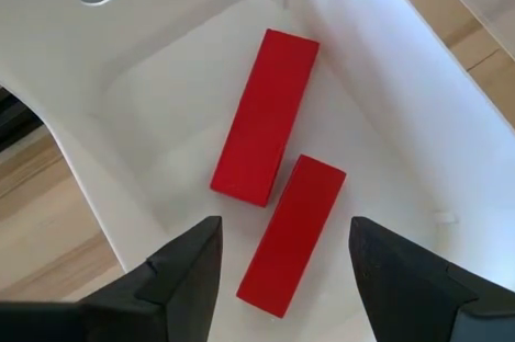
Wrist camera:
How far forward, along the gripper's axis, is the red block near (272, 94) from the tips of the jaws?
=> Around 91 millimetres to go.
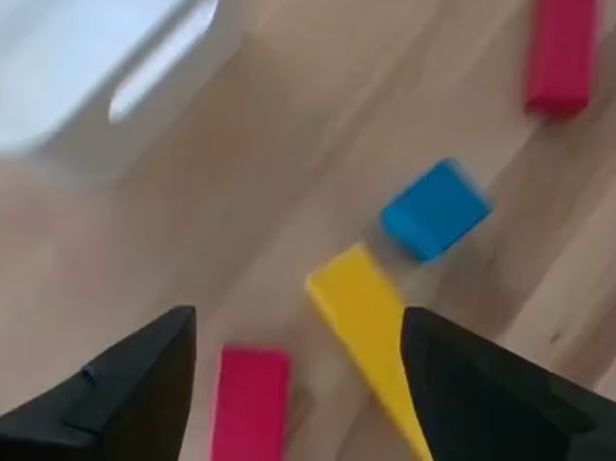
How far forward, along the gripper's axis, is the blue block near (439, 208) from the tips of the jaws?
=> Around 104 millimetres to go.
